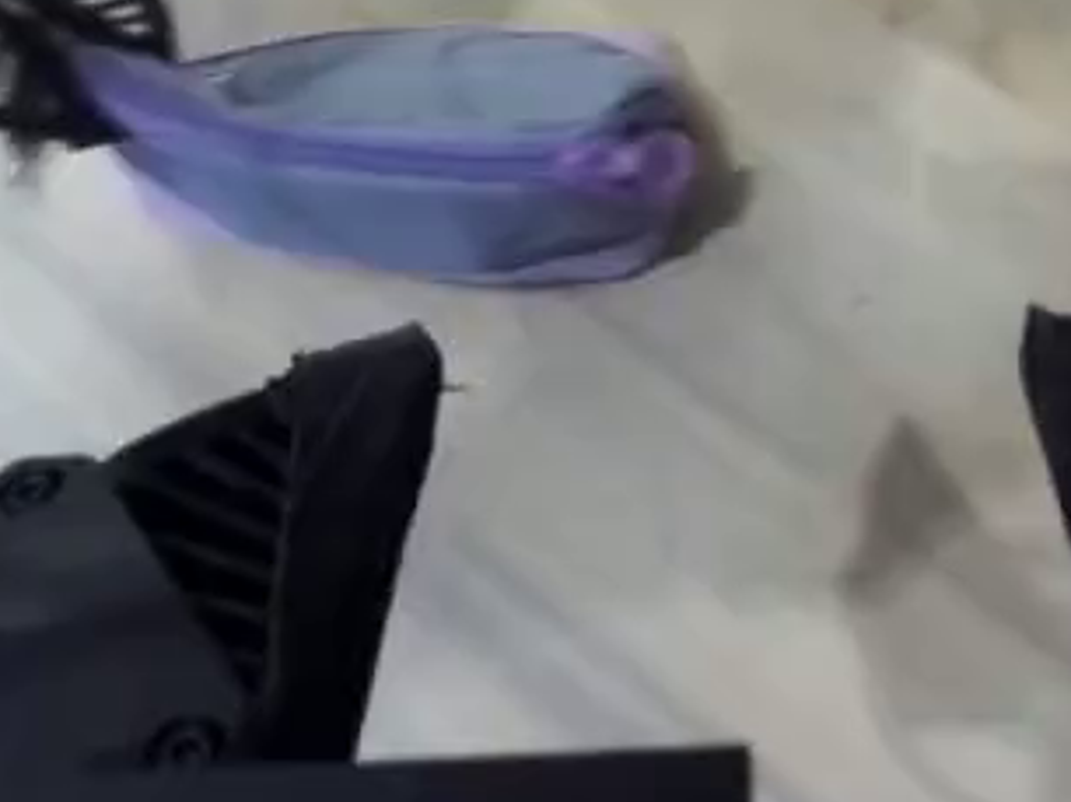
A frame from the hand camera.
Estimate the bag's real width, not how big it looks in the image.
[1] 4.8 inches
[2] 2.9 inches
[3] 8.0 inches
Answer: 2
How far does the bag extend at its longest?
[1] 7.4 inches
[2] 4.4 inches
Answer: 1
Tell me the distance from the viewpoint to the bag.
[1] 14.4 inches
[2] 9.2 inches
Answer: 1
